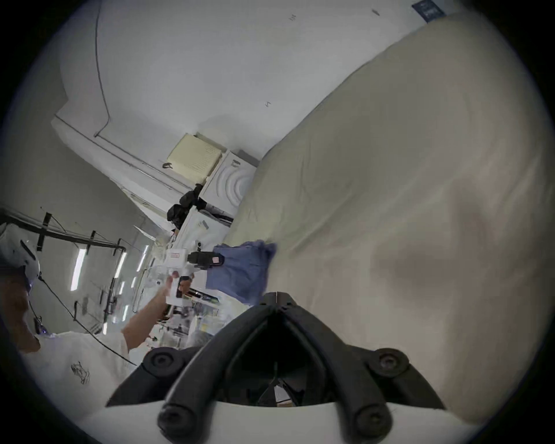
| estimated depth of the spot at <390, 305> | 13.8 cm |
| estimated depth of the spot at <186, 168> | 135.6 cm |
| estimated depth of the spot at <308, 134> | 66.7 cm |
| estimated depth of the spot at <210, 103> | 109.2 cm |
